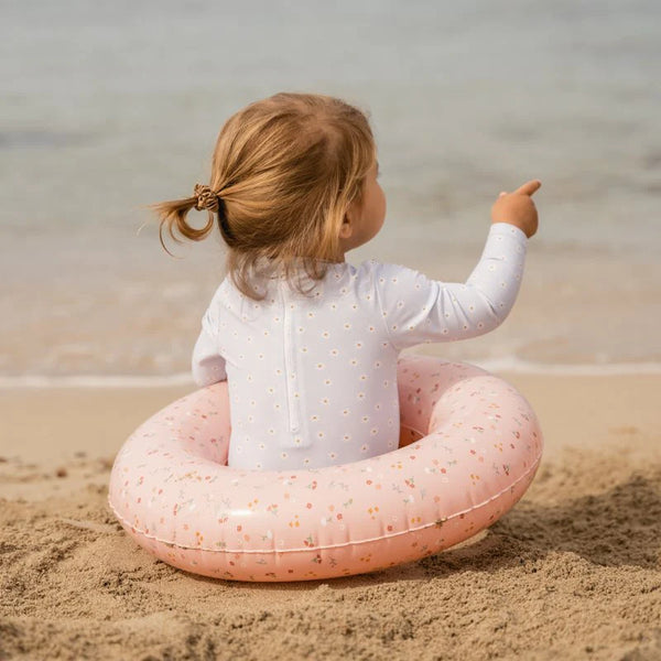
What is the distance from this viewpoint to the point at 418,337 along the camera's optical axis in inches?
124

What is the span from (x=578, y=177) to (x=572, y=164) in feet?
1.69

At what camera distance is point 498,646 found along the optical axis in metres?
2.55

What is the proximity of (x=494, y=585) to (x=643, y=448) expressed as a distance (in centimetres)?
173

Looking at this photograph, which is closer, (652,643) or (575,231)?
(652,643)

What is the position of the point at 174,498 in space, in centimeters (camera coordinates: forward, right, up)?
(303, -44, -47)

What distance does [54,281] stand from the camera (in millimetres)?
6992

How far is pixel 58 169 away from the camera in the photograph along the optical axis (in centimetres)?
1014

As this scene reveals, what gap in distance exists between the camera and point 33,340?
5.99 m

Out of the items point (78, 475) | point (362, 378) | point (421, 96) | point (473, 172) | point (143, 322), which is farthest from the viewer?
point (421, 96)

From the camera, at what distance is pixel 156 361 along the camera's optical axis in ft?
18.7

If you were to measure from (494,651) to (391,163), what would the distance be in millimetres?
8120

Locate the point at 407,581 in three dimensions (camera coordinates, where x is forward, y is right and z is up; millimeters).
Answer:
(2961, 210, -686)

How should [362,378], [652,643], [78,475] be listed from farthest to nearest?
[78,475], [362,378], [652,643]

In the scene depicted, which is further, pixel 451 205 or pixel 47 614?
pixel 451 205

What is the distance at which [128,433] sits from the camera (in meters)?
4.80

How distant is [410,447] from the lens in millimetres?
3062

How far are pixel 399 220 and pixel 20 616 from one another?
6107 millimetres

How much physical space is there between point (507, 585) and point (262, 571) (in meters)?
0.66

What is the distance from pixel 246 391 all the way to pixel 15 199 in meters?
6.49

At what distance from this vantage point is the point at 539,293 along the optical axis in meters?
6.58

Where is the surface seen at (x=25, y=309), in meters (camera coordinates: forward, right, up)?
(6.47, -1.82, 0.13)

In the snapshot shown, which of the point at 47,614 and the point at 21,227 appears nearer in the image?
the point at 47,614
